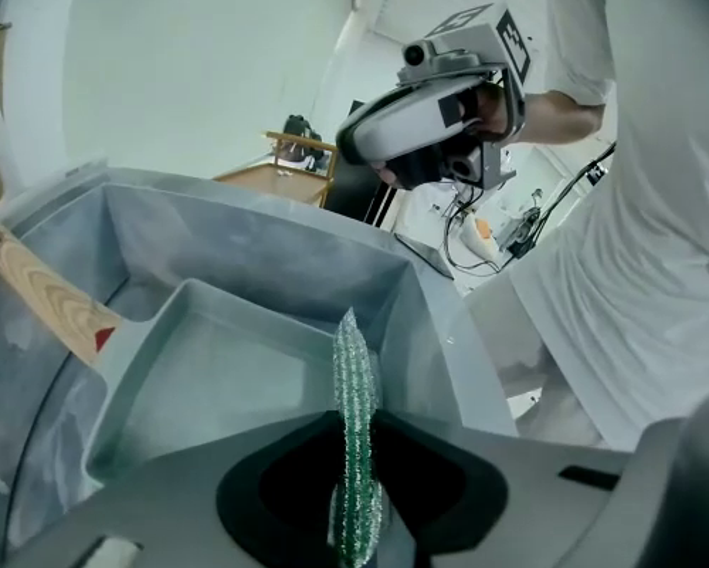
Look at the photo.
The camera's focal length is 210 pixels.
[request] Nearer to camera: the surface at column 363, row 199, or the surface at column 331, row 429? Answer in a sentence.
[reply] Looking at the surface at column 363, row 199 and the surface at column 331, row 429, what sits nearer the lens is the surface at column 331, row 429.
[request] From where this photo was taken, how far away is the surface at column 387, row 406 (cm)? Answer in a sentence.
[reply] The depth of the surface at column 387, row 406 is 17.2 cm.
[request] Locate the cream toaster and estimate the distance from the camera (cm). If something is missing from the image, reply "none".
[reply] none
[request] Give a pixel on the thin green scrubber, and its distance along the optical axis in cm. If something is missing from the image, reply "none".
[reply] column 352, row 415, 9.5 cm
